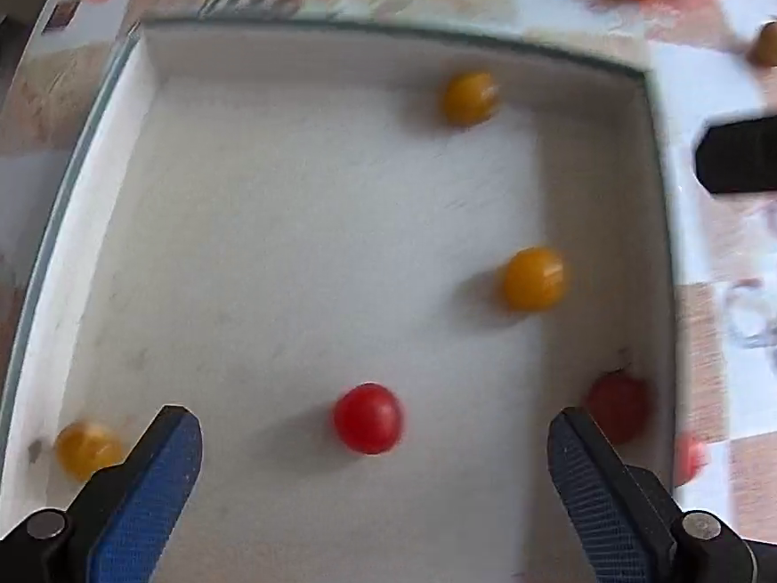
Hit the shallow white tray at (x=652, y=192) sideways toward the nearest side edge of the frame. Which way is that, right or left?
Right
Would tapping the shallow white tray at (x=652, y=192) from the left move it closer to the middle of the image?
No
